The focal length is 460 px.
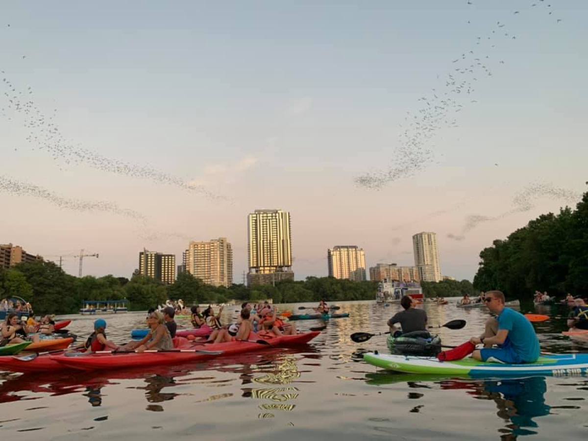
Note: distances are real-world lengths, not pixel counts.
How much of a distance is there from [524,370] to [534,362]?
489 millimetres

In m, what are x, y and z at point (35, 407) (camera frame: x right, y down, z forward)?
(-4.87, 3.52, 8.63)

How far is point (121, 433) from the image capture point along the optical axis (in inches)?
260

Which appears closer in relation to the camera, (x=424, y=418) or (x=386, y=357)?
(x=424, y=418)

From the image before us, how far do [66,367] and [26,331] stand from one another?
8.26 meters

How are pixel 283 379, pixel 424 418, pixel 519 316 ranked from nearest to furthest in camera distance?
pixel 424 418
pixel 519 316
pixel 283 379

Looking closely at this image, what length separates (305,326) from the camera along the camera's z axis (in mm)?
31500

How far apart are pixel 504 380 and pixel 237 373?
6355mm

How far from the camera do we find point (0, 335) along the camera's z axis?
1830 centimetres

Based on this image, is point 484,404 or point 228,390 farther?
point 228,390

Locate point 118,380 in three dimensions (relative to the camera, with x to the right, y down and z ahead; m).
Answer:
(-4.29, 3.91, 11.20)

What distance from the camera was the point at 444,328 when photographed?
25.4 m

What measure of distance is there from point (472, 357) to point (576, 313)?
11869 millimetres

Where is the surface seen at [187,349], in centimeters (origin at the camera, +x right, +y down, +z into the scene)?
(-328, 398, 1412)

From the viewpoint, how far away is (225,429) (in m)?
6.66

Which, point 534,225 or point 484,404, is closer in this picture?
point 484,404

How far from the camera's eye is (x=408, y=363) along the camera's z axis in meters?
10.4

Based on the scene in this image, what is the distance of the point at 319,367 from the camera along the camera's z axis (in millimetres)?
12633

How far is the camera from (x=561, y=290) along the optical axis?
58781 mm

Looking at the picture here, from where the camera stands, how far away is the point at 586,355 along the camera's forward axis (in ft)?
32.9

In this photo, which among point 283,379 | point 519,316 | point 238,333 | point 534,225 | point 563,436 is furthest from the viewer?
point 534,225

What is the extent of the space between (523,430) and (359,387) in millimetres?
3929

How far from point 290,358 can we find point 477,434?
9.19 m
